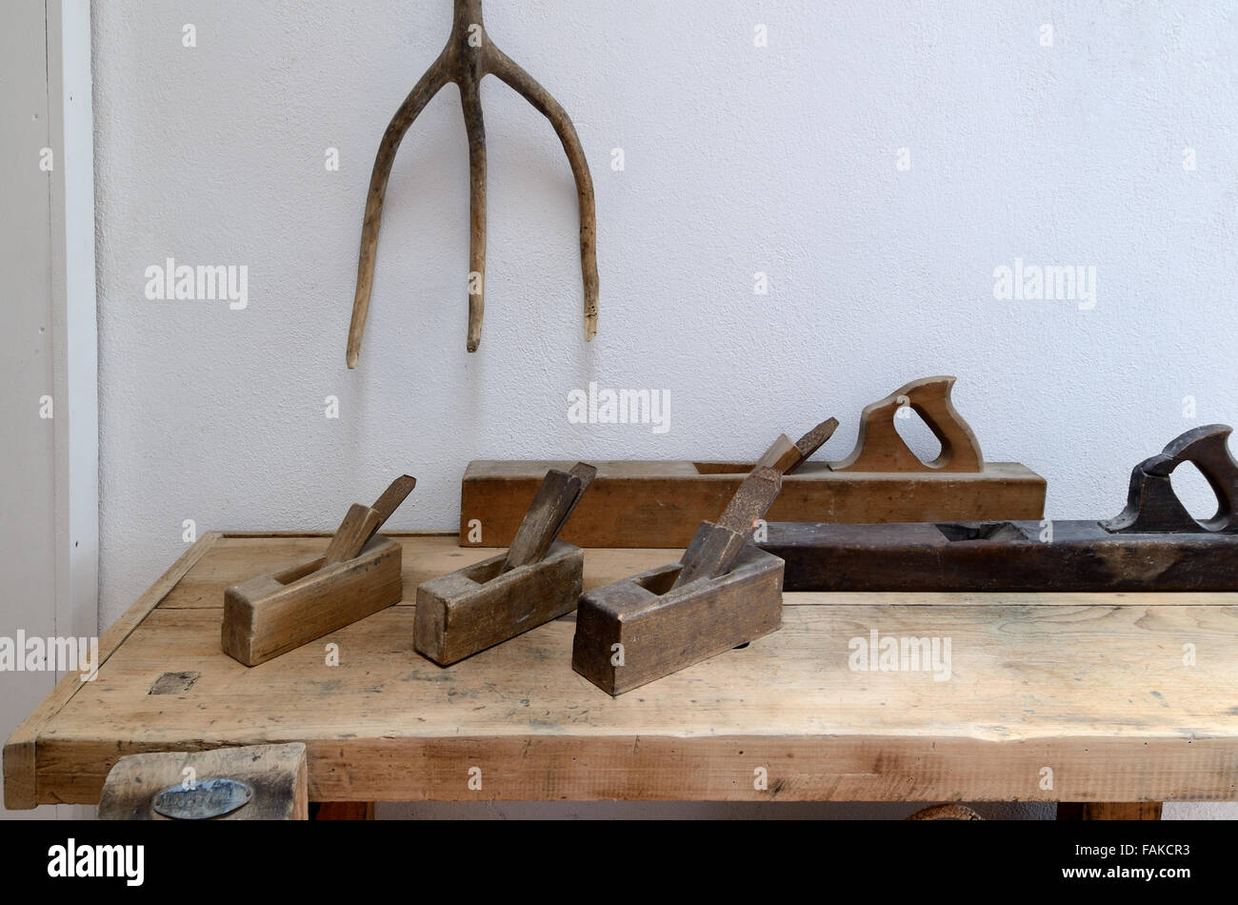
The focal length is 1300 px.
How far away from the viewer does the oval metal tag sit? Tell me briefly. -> It's 3.3 ft away.
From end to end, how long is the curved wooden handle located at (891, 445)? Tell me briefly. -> 0.5 ft.
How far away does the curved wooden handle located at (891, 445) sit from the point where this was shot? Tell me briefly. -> Roughly 4.9 ft.
